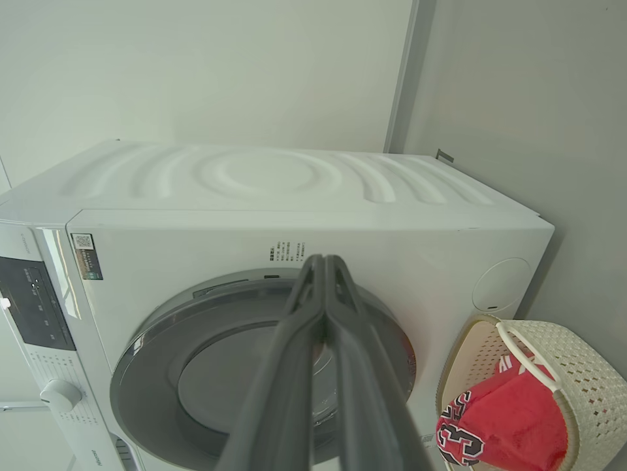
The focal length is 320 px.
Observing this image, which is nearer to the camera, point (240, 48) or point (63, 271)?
point (63, 271)

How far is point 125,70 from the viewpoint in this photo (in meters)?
0.700

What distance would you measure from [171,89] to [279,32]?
0.282 m

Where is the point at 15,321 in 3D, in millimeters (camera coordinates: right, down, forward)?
(-357, 103, 369)

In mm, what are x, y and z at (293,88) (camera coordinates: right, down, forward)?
(-50, -354, 772)

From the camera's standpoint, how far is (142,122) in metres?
0.755

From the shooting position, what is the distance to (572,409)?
0.987 feet

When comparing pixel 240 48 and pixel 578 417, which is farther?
pixel 240 48

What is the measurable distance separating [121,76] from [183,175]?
0.486 m

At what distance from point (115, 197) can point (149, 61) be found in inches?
19.91

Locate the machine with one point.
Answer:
[287, 190]

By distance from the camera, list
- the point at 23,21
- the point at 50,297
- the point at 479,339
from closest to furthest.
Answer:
the point at 50,297 < the point at 479,339 < the point at 23,21

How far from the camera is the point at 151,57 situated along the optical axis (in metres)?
0.694

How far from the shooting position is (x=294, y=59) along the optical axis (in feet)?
2.462

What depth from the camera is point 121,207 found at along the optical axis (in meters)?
0.335

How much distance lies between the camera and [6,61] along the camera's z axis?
651mm

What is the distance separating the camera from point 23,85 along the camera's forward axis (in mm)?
674

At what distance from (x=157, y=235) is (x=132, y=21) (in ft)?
2.015
